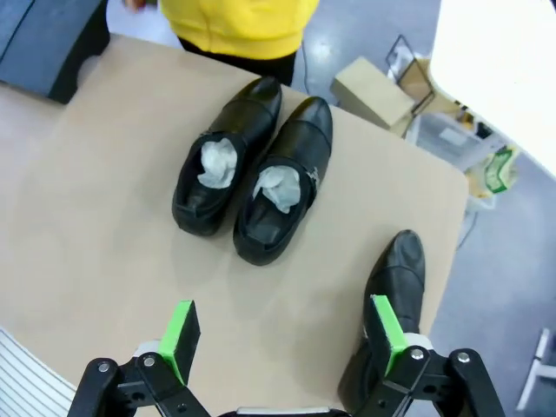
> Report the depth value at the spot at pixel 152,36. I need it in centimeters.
154.0 cm.
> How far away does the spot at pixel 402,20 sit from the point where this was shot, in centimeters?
Roughly 169.6 cm from the viewpoint.
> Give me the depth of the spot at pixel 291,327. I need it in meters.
0.421 m or so.
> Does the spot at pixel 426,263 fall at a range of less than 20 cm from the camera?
no
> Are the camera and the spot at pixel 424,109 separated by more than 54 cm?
yes
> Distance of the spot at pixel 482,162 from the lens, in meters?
Depth: 1.359 m.
